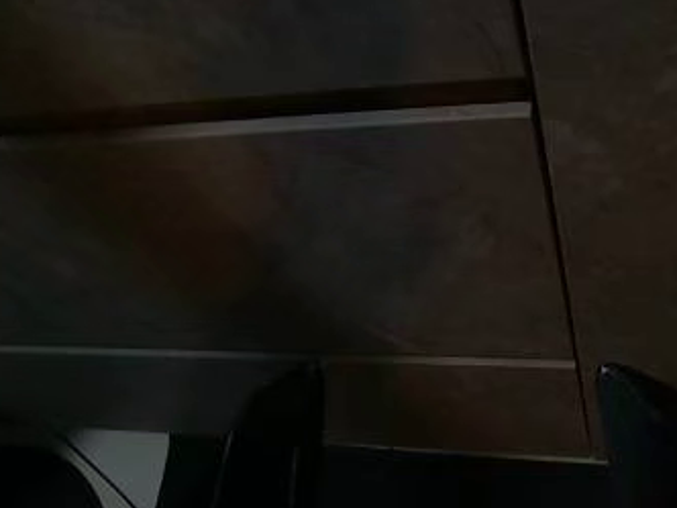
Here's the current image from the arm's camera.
- Does the spot at <374, 139> appear closer to the camera than the spot at <433, 29> in this picture? Reply YES or NO.
- NO
- which is nearer, the spot at <131, 9> or the spot at <559, 243>
- The spot at <131, 9>
- How much farther away does the spot at <131, 233> sit than the spot at <463, 219> (millimeters)?
- 67mm
- what is distance of the spot at <347, 141> to the camera
(Unit: millimeters)
- 315mm
- If you stretched a string from the spot at <131, 233> straight to the spot at <131, 9>, how long would it be (millimeters)?
- 171mm
